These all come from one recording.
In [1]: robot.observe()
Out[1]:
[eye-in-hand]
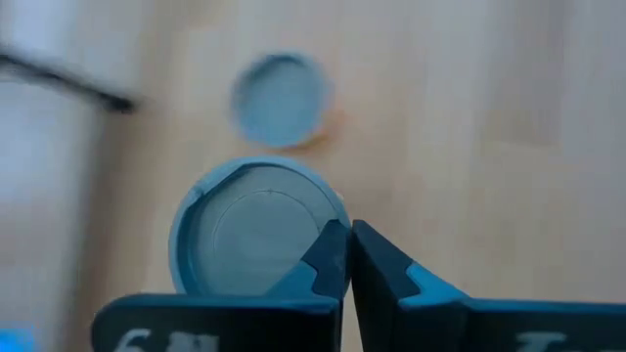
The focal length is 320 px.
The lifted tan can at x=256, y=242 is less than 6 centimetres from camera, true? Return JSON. {"value": false}
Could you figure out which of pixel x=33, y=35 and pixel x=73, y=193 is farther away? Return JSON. {"value": "pixel x=33, y=35"}
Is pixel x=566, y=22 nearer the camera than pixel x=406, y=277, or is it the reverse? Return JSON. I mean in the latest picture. {"value": "pixel x=406, y=277"}
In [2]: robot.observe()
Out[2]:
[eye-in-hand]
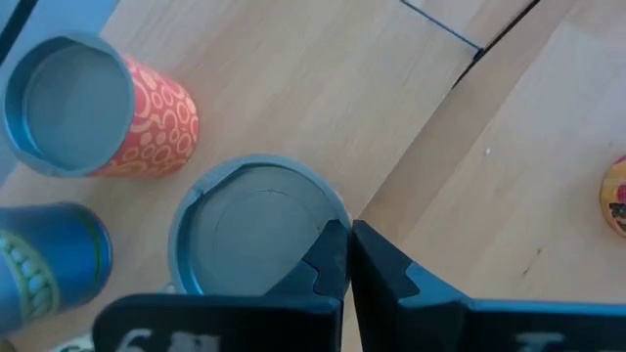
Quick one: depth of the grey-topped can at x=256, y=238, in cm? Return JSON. {"value_cm": 11.4}
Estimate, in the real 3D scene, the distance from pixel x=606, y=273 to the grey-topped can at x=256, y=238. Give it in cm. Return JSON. {"value_cm": 22.5}
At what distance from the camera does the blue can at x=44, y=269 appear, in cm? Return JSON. {"value_cm": 15.2}
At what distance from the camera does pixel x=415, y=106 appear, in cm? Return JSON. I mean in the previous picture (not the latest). {"value_cm": 21.2}
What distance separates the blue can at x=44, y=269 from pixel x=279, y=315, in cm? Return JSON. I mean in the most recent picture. {"value_cm": 17.5}
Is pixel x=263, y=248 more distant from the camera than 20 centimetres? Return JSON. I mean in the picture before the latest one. {"value": false}
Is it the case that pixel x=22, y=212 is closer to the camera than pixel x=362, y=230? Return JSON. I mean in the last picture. {"value": false}
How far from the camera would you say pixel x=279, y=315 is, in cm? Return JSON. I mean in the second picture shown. {"value_cm": 3.5}
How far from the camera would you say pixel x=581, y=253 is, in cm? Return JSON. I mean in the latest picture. {"value_cm": 20.0}
